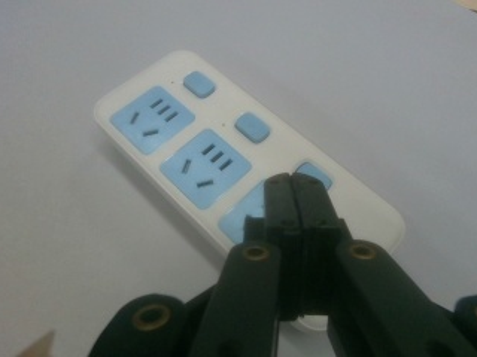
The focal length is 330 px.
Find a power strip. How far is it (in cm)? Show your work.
Location: (193, 149)
Opposite edges: (202, 231), (286, 124)
Size in the image = √((286 − 202)² + (231 − 124)²) = 136 px
True size ≈ 7.1 cm
Depth = focal length × true size ÷ size in the image = 330 × 7.1 ÷ 136 = 17.2 cm
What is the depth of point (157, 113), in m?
0.175
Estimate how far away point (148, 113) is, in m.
0.174
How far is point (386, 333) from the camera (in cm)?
5.1
